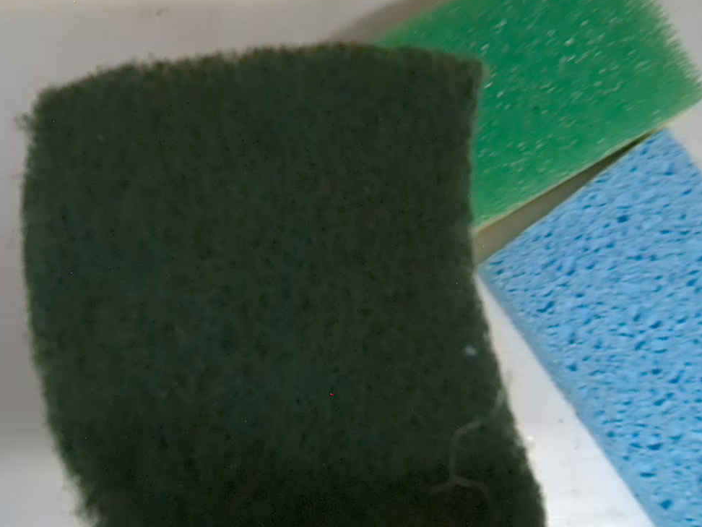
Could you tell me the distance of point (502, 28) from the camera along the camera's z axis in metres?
0.160

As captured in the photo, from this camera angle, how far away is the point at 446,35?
160 mm

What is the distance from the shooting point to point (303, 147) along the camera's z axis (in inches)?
2.78

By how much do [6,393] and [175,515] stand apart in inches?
5.55

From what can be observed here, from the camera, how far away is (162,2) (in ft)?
0.593

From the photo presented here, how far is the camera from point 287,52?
72 millimetres

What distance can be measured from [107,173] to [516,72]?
0.437 ft

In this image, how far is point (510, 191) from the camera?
0.513 ft

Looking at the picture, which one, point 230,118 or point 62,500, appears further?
point 62,500

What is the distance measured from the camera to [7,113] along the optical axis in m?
0.176

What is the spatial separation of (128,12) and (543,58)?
0.147 metres

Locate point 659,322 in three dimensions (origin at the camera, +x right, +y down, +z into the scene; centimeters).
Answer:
(9.9, 1.8, 15.9)

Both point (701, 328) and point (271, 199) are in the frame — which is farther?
point (701, 328)

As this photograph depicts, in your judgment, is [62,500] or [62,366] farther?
[62,500]

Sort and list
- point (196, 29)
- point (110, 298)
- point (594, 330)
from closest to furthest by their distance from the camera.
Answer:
point (110, 298) → point (594, 330) → point (196, 29)

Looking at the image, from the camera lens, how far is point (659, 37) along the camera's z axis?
0.161m

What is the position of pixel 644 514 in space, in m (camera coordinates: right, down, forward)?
(0.100, 0.080, 0.167)

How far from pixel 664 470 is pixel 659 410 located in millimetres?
17

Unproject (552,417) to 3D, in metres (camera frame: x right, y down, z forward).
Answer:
(0.069, 0.050, 0.169)

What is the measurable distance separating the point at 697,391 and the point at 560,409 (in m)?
0.041

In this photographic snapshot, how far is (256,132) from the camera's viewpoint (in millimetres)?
71

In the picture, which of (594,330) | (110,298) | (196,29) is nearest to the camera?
(110,298)
